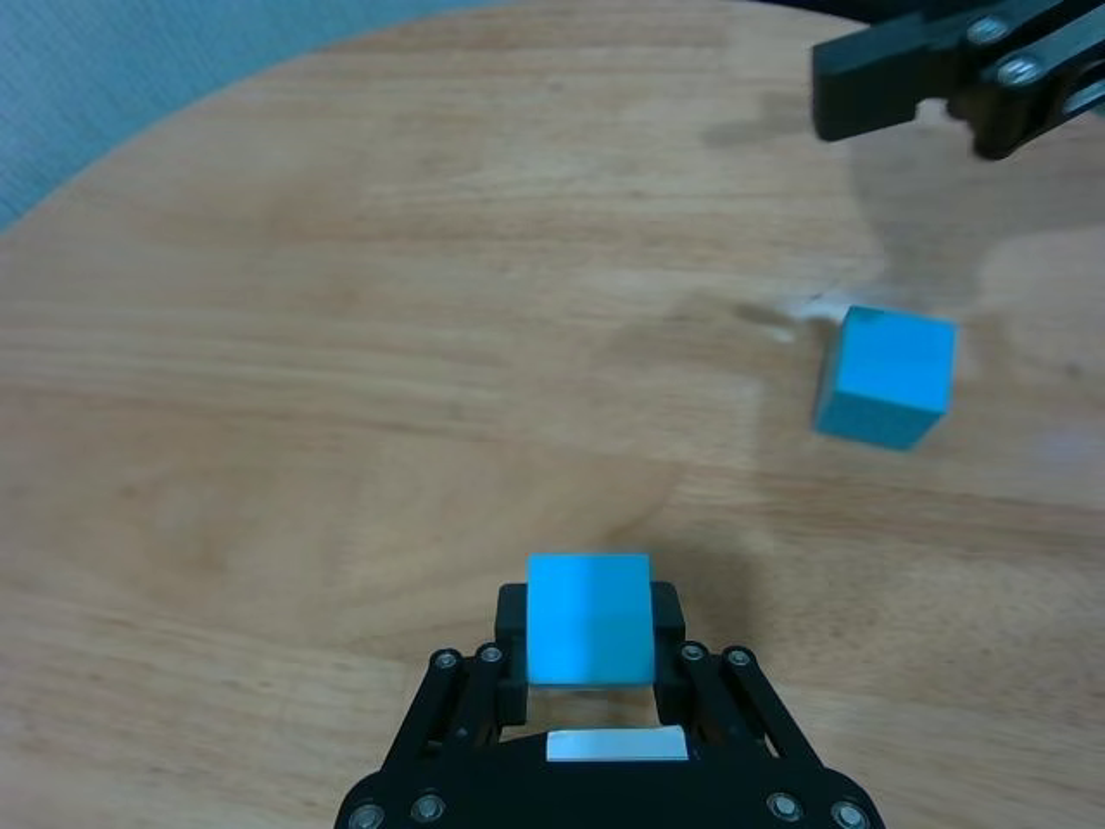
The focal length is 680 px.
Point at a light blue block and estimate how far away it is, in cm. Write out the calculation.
Position in the image: (589, 603)
Opposite edges: (590, 555), (590, 684)
Span in pixels = 684 − 555 = 129 px
True span ≈ 2.9 cm
Depth = focal length × true span ÷ span in pixels = 680 × 2.9 ÷ 129 = 15.3 cm
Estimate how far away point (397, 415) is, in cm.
24.5
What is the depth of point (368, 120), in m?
0.310
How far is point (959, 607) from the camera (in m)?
0.194
